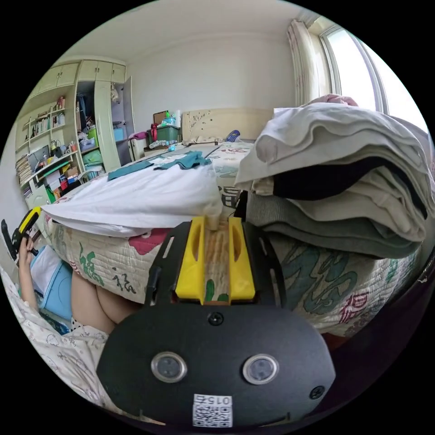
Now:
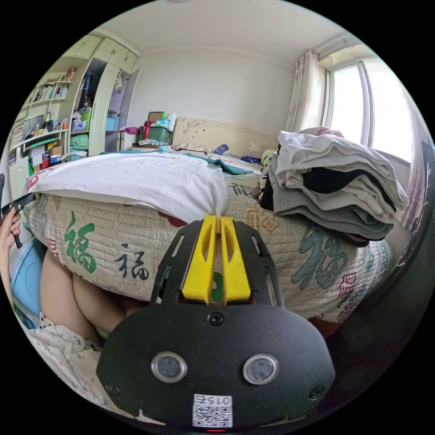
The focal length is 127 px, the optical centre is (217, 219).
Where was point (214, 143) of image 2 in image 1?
[224, 131]
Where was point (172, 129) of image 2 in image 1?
[179, 125]
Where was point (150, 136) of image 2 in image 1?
[159, 137]
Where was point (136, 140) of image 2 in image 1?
[146, 144]
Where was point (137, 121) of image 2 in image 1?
[143, 126]
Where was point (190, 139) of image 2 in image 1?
[200, 132]
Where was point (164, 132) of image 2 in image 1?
[172, 130]
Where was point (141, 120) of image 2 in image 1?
[147, 124]
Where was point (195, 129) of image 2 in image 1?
[202, 121]
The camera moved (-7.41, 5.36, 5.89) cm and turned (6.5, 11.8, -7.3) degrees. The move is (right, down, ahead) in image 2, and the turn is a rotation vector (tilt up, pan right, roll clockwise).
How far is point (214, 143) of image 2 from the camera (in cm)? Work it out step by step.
Match in image 1: (224, 131)
Lens distortion: too large to triangulate
Estimated depth ≈ 263.9 cm
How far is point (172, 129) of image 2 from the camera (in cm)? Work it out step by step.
Match in image 1: (179, 125)
Lens distortion: too large to triangulate
Estimated depth ≈ 250.3 cm
